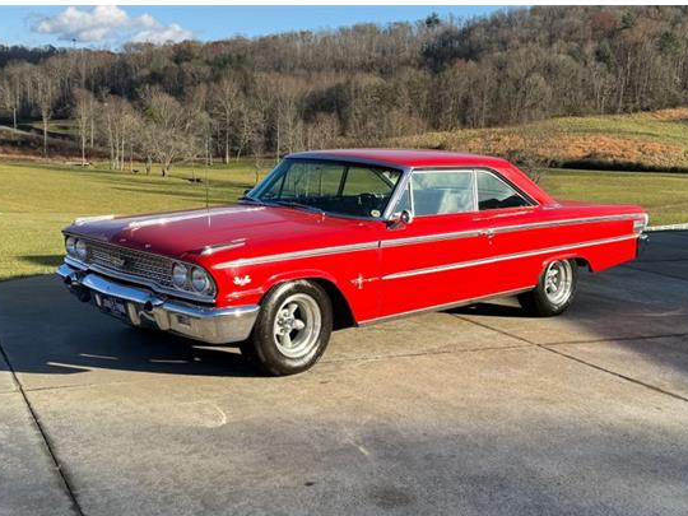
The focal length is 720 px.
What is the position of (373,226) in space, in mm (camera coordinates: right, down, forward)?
(222, -236, 5354)

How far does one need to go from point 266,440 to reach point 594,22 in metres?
76.5

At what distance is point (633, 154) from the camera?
69.7 meters

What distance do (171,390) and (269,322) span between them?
0.76 m

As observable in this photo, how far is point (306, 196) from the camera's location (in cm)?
596

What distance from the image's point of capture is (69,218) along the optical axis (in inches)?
915

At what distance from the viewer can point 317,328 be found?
5077 millimetres

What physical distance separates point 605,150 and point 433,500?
74.1 m

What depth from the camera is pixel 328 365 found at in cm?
531

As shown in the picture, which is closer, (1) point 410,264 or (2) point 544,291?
(1) point 410,264

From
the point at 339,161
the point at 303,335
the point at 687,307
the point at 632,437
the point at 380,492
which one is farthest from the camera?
the point at 687,307

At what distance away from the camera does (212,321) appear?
4491mm

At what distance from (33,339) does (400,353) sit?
2901mm

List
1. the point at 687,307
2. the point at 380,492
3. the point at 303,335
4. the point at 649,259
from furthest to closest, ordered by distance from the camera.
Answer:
1. the point at 649,259
2. the point at 687,307
3. the point at 303,335
4. the point at 380,492

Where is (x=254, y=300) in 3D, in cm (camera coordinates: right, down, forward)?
(-58, 27, 464)

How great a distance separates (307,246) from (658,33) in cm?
7603

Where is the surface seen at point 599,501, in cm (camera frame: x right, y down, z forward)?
(117, 112, 328)

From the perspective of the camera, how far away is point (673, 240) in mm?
13109

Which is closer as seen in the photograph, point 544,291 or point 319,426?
point 319,426

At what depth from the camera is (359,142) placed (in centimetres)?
6901

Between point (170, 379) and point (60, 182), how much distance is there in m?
51.3

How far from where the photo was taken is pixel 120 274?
508 cm
